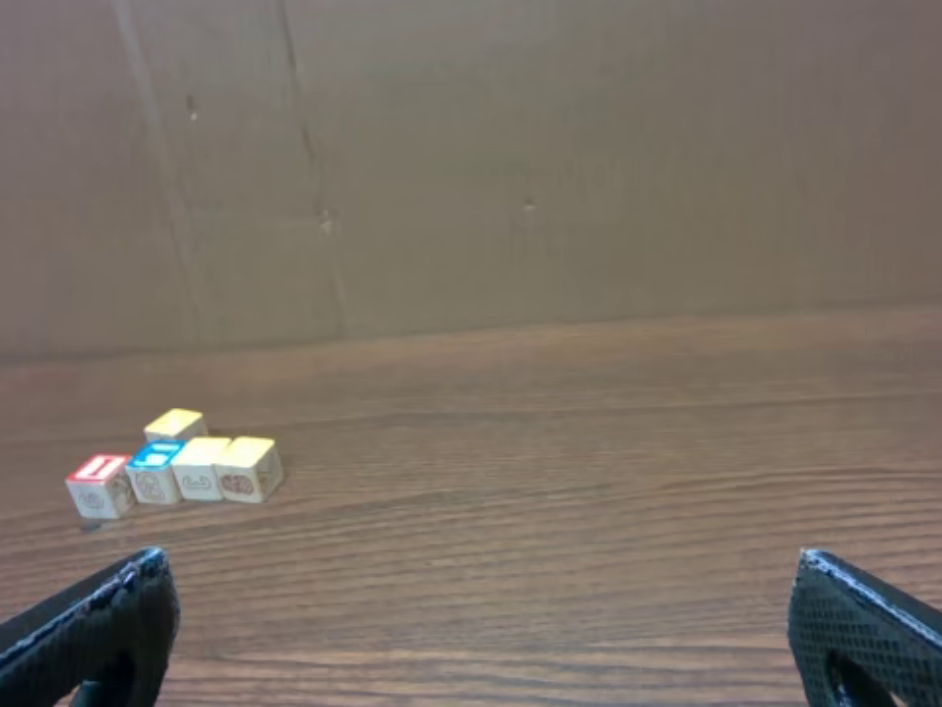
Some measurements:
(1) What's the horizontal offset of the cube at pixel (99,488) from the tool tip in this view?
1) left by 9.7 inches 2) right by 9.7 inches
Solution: 1
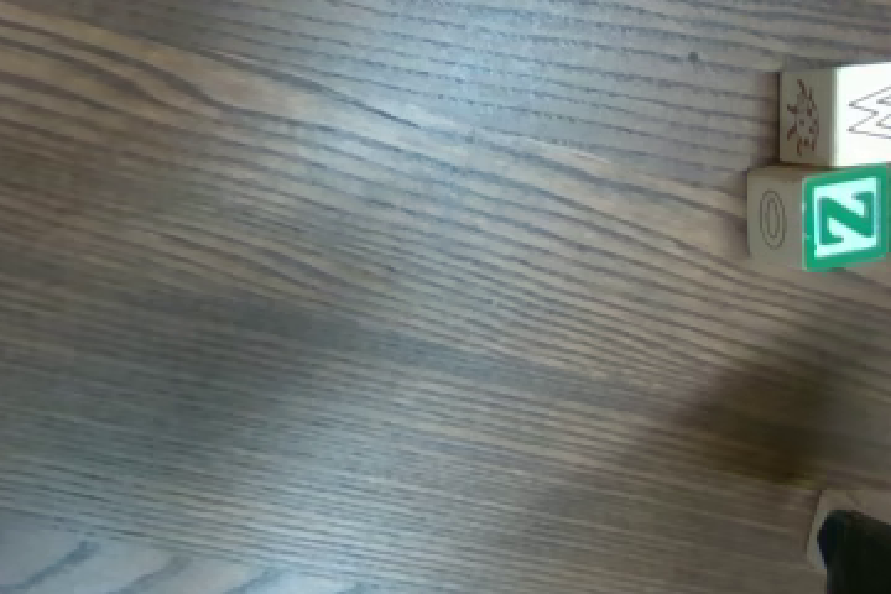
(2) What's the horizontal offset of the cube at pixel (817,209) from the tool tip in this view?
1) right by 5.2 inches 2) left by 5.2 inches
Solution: 1
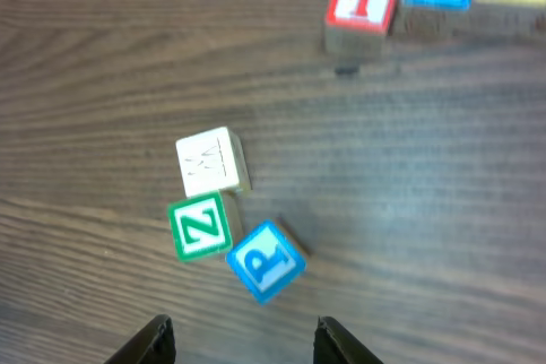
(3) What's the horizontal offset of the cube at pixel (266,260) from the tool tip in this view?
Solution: Right by 0.4 inches.
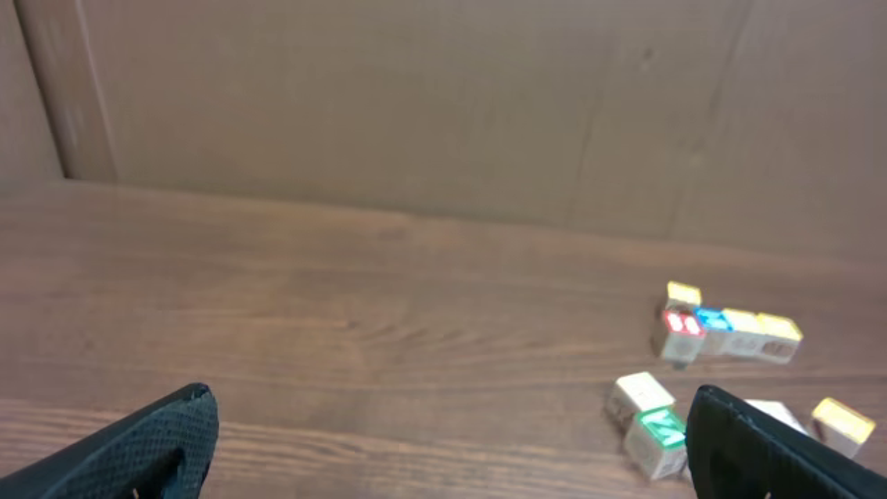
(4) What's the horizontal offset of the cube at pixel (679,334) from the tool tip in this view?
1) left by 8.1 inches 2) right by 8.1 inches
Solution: 2
